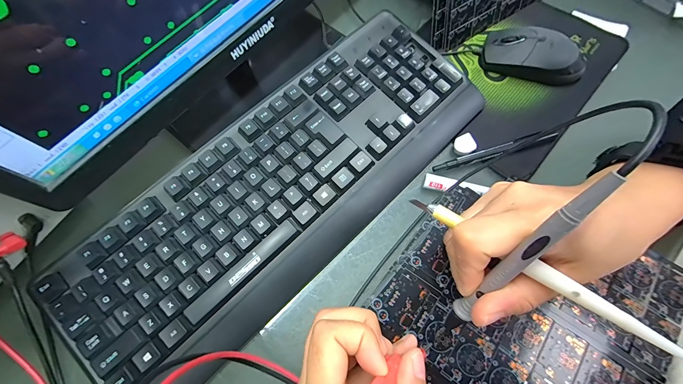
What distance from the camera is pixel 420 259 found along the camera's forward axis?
0.734ft

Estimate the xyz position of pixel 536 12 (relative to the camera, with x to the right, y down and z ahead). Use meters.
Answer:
(0.261, -0.240, 0.385)

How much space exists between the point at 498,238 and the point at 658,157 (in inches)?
6.09

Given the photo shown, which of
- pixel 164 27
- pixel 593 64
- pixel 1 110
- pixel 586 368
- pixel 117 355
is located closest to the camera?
pixel 586 368

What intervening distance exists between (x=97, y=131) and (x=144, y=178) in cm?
13.6

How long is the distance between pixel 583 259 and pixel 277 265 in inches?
8.54

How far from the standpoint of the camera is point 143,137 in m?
0.25

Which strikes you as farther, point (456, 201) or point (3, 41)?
point (3, 41)

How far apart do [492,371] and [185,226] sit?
0.26m

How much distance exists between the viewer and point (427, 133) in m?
0.30

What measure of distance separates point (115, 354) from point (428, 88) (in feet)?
1.20

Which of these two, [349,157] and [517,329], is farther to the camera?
[349,157]

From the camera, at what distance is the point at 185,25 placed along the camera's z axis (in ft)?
0.76

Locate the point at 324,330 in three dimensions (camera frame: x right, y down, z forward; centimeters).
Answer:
(-0.9, 7.1, 14.7)

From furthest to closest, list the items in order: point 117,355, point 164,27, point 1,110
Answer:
point 164,27 > point 1,110 > point 117,355

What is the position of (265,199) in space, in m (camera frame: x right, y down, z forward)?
(-0.070, 0.006, 0.262)

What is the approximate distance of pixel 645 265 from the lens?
0.705 feet

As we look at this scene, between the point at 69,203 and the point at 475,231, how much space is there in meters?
0.31

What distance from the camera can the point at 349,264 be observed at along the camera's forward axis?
27.6cm

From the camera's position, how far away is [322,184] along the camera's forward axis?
0.884 ft

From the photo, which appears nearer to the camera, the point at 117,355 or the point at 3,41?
the point at 117,355

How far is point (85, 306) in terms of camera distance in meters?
0.23

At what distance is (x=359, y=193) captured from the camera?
0.913 ft
